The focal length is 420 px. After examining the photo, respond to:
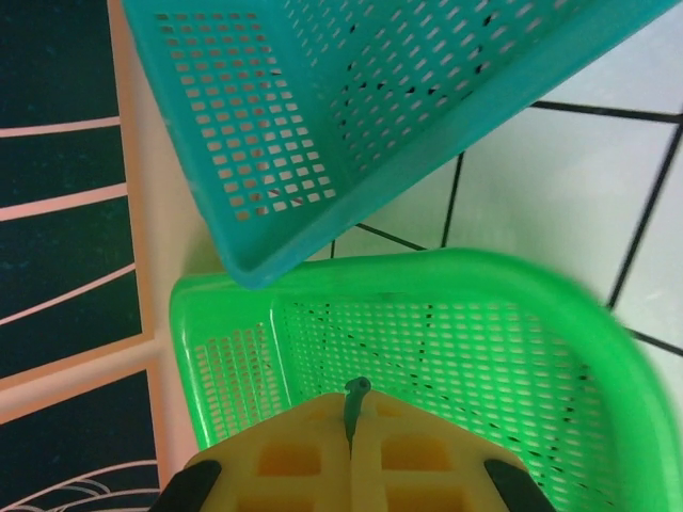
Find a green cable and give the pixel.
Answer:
(354,400)

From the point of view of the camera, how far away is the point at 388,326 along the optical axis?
32.1 cm

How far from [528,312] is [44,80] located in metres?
0.340

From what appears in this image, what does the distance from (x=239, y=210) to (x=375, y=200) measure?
13.3 cm

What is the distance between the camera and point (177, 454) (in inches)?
19.46

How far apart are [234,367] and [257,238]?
0.198 metres

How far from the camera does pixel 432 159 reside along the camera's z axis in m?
0.147

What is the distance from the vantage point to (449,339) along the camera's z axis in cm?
28.3

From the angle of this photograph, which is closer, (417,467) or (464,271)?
(417,467)

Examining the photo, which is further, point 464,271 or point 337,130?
point 337,130

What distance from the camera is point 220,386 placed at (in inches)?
16.07

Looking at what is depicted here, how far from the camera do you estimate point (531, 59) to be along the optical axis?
0.117 meters

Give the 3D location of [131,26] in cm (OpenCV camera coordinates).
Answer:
(-14.6, -16.3, 29.1)

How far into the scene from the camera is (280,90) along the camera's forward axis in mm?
323

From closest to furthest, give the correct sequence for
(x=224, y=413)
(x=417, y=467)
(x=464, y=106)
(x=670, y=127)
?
(x=417, y=467) → (x=464, y=106) → (x=670, y=127) → (x=224, y=413)

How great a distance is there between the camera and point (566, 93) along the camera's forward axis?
8.08 inches

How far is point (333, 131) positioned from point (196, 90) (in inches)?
3.94

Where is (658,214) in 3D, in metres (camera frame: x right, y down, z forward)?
(0.144, -0.021, 0.190)
